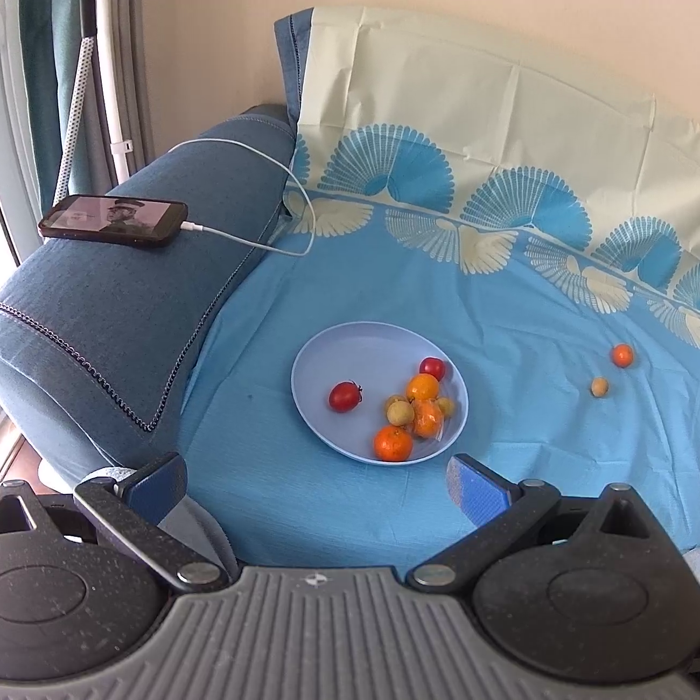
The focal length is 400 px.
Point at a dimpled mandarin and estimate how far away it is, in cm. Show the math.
Position in the image: (393, 443)
Endpoints: (373, 443), (412, 443)
Size in pixels = 412 - 373 = 39 px
True size ≈ 3.8 cm
Depth = focal length × true size / size in pixels = 400 × 3.8 / 39 = 39.0 cm
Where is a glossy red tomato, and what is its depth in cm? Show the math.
Position in the image: (344, 396)
Endpoints: (328, 397), (362, 397)
Size in pixels = 362 - 328 = 34 px
True size ≈ 3.5 cm
Depth = focal length × true size / size in pixels = 400 × 3.5 / 34 = 41.2 cm
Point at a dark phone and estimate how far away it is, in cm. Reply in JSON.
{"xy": [113, 219], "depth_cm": 35.1}
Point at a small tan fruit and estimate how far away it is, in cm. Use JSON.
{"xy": [599, 386], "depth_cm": 45.4}
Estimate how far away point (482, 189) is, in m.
0.665
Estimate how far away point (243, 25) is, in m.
0.670
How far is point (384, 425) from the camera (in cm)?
40.9
